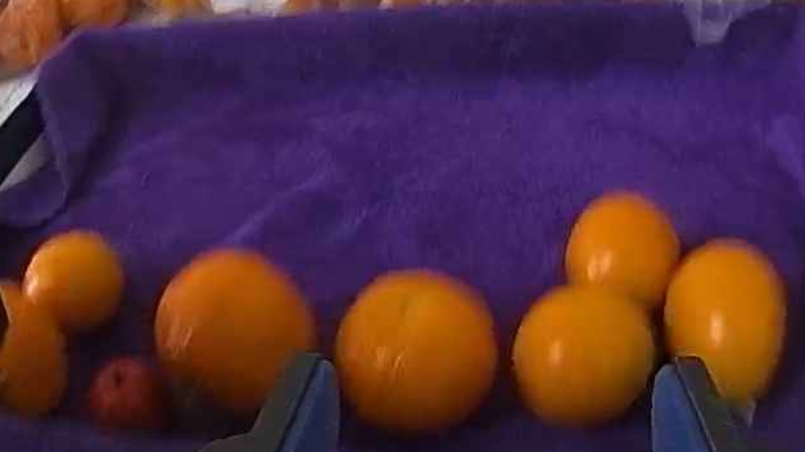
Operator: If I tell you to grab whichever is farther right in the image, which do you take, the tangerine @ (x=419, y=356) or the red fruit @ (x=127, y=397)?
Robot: the tangerine
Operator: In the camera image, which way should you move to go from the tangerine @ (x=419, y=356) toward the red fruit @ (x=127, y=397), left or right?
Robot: left
